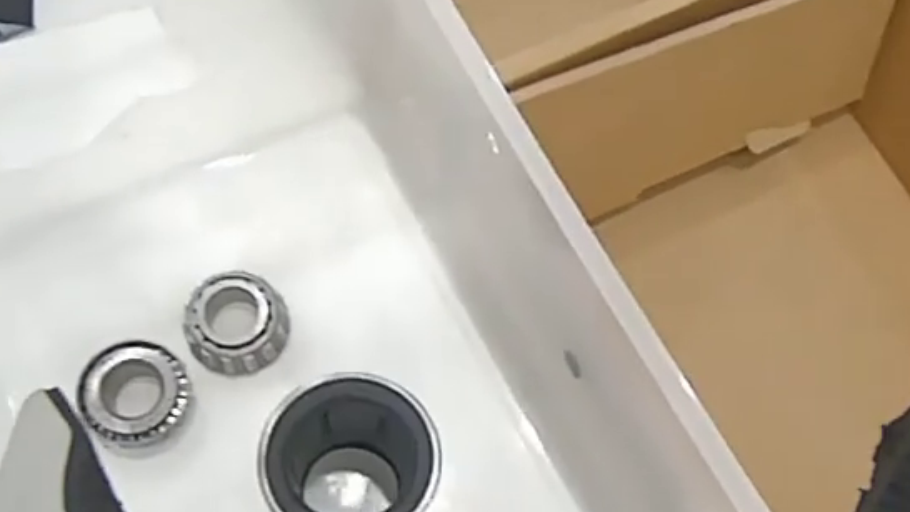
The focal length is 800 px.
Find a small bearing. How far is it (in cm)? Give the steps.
Pixel: (235, 327)
Endpoints: (184, 322), (289, 322)
Size in the image = 289 − 184 = 105 px
Real size ≈ 3.7 cm
Distance from the camera = focal length × real size / size in the image = 800 × 3.7 / 105 = 28.2 cm
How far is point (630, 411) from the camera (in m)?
0.24
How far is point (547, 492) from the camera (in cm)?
29.9
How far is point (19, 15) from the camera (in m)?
0.23
